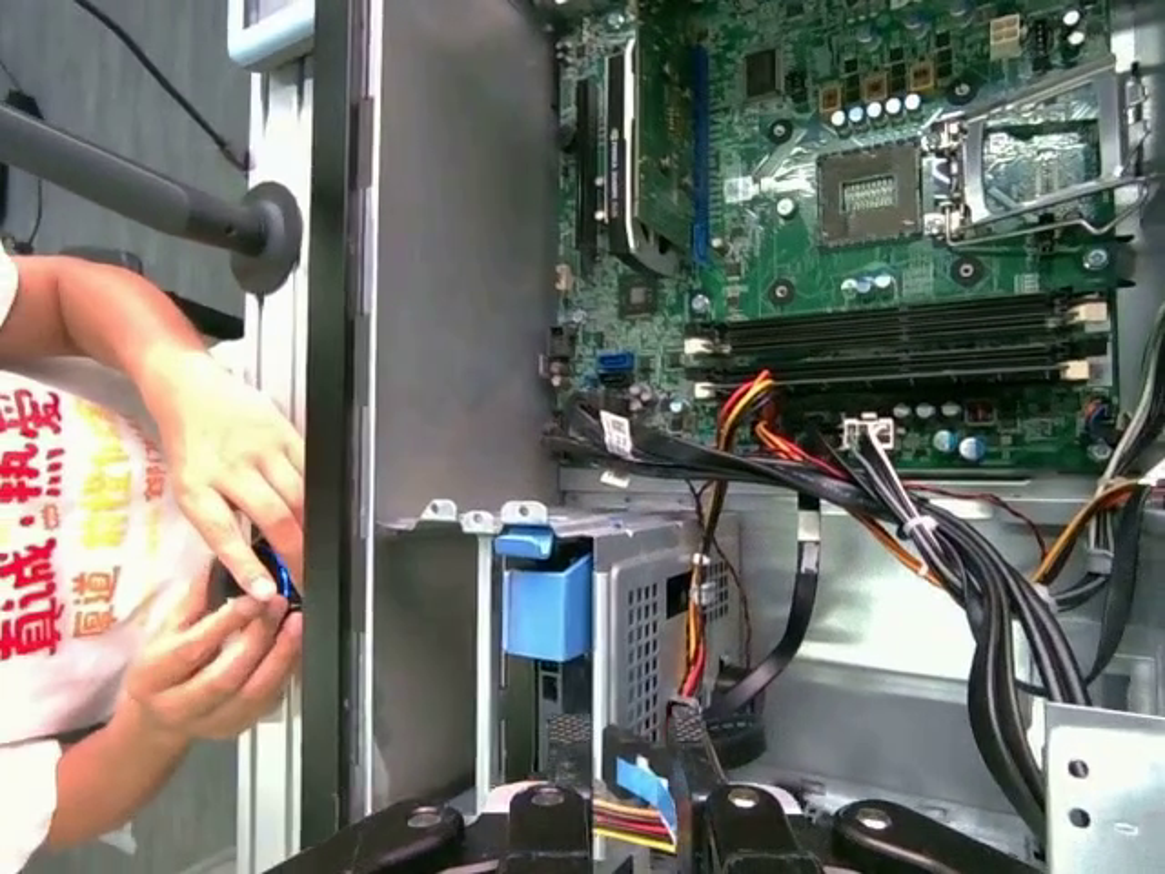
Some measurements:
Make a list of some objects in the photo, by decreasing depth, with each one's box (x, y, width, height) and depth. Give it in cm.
1. green computer motherboard: [546, 0, 573, 475], 33.5 cm
2. open metal computer case: [300, 0, 865, 870], 30.2 cm
3. black cable bundle: [546, 397, 544, 437], 21.7 cm

